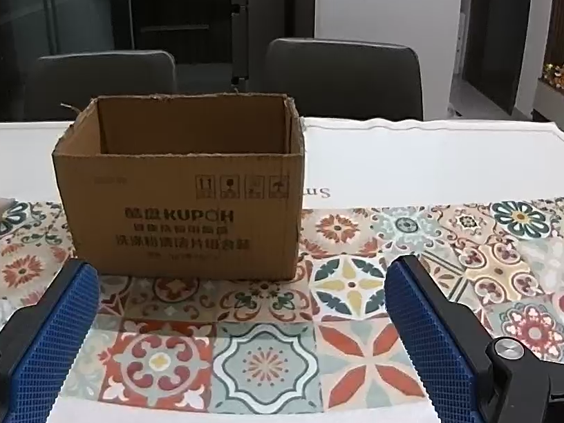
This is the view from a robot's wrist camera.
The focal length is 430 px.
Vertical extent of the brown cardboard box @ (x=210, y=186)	6 in
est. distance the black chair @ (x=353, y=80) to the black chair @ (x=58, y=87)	26 in
